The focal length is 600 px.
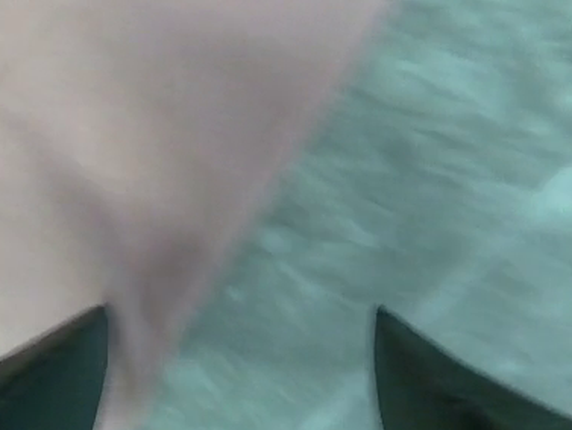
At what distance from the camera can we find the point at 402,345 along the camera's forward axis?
119 mm

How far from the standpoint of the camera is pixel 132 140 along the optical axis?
0.481ft

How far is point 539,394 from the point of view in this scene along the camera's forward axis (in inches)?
8.58

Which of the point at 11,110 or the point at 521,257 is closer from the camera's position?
the point at 11,110

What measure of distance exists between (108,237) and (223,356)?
5.1 centimetres

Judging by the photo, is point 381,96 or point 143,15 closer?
point 143,15

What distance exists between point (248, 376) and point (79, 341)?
0.070m

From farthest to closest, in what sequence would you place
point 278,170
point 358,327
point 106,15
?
point 358,327 → point 278,170 → point 106,15

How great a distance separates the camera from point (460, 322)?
19.6cm

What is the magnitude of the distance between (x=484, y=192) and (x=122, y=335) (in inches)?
4.47

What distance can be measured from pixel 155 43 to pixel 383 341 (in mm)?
87

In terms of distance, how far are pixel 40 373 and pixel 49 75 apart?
0.230 feet

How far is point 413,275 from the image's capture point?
0.604 ft

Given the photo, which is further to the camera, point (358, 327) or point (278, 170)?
point (358, 327)

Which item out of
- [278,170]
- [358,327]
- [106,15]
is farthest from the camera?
[358,327]

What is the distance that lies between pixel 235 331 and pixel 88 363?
5.3 cm

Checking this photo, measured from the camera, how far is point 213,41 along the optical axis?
0.144m

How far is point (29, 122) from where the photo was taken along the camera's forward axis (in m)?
0.139

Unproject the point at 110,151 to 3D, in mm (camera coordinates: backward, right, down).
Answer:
(-146, -43, -16)

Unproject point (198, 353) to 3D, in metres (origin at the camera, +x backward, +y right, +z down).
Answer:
(-0.173, -0.026, 0.041)

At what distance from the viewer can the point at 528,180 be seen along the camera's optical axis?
0.184 m

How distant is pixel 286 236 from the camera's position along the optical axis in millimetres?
168

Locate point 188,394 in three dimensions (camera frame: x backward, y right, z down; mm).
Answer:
(-177, -30, 54)
